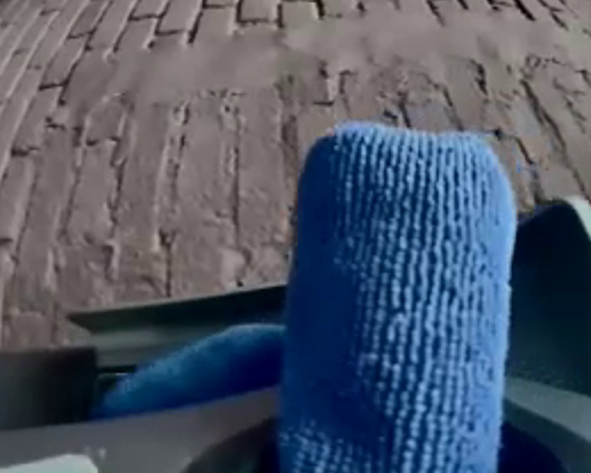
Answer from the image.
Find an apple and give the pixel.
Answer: There isn't an apple in this view.
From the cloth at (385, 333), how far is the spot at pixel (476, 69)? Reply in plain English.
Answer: About 48.2 cm, straight-line.
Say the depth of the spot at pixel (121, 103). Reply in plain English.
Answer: About 43.8 cm from the camera.
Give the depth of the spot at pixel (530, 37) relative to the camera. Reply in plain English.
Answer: That's 41.6 cm.
